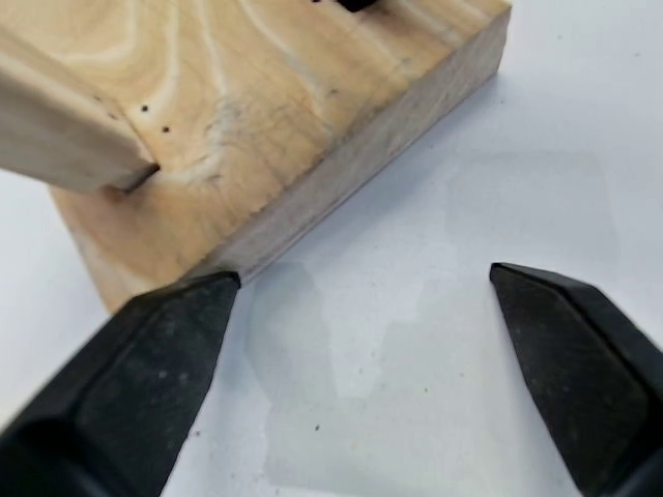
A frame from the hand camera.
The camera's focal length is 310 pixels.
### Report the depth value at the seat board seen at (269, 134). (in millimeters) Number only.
85

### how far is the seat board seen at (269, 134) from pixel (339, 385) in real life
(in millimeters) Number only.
77

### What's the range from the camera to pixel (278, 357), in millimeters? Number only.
103

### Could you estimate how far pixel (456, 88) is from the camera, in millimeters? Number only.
103

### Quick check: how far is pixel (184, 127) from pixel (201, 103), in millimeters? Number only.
9

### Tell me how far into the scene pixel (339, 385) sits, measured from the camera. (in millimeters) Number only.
98

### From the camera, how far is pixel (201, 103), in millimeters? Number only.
91

